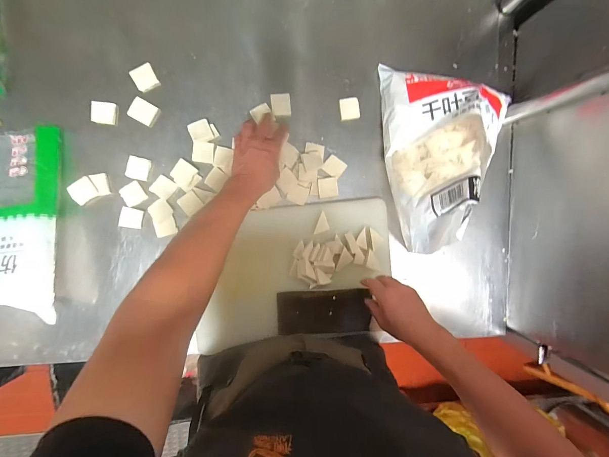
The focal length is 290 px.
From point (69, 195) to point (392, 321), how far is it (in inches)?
26.91

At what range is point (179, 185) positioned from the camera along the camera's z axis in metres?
0.61

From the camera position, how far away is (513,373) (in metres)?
1.65

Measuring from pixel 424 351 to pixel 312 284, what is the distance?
24.2 centimetres

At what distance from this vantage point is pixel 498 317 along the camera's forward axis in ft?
2.30

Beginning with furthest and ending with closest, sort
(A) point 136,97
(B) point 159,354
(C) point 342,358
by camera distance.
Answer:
(A) point 136,97, (C) point 342,358, (B) point 159,354

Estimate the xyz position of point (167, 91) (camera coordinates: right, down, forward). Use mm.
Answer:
(-285, -285, 598)

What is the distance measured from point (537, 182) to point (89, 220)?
1.00m

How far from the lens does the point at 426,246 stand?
658 millimetres

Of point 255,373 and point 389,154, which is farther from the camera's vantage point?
point 389,154

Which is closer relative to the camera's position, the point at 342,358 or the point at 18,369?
the point at 342,358

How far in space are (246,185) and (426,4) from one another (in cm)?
59.4

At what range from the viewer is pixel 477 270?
2.265 ft

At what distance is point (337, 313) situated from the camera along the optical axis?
628 mm

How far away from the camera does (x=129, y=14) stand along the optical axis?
0.61m

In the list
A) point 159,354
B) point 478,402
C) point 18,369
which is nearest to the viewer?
point 159,354

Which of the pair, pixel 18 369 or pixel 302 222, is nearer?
pixel 302 222

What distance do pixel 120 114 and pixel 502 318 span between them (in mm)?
983

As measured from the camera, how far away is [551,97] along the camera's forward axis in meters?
0.56

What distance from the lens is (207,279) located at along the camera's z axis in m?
0.37

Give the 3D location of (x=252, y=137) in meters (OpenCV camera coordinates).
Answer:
(-0.095, -0.165, 0.520)

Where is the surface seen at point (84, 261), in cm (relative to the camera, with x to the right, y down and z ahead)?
(-47.1, 7.1, 61.5)

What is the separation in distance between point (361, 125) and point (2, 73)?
0.75 meters
